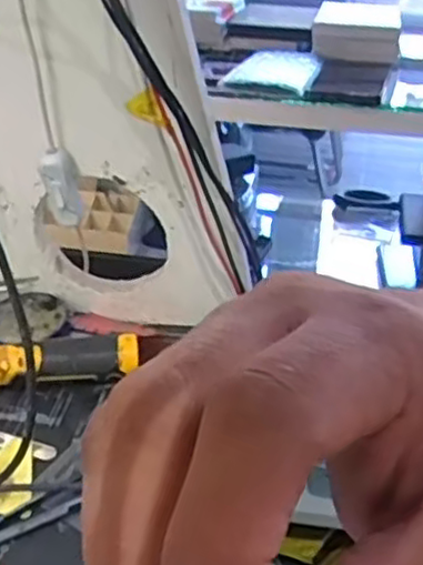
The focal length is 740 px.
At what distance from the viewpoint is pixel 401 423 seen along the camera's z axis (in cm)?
16.1

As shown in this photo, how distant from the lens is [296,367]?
0.133 meters

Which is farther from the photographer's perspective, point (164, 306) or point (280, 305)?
point (164, 306)

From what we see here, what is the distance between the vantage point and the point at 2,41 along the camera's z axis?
46.5 centimetres

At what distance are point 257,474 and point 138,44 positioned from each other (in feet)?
1.076

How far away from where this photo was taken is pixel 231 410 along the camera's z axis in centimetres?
12.9

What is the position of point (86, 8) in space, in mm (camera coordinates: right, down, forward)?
(-76, -165, 437)

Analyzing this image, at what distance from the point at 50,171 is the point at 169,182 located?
8.0 centimetres

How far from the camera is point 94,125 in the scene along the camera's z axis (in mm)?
496

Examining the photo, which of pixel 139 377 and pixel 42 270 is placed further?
pixel 42 270

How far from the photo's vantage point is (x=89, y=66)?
0.468 meters

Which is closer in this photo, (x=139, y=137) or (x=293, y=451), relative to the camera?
(x=293, y=451)

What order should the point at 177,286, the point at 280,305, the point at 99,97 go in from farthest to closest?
the point at 177,286, the point at 99,97, the point at 280,305

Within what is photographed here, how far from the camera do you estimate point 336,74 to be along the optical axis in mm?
851

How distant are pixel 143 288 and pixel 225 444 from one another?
1.508 feet

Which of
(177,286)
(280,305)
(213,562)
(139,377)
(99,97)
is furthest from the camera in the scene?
(177,286)

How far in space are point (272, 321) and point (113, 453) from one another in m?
0.044

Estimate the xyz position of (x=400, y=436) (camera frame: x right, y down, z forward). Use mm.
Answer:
(41, 34, 163)

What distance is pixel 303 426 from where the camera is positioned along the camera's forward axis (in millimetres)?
128

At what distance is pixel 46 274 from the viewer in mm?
582

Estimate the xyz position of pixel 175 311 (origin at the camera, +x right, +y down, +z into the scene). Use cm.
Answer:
(-2.8, 2.2, 58.5)

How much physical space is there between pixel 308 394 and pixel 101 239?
32.12 inches

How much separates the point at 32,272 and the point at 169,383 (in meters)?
0.455
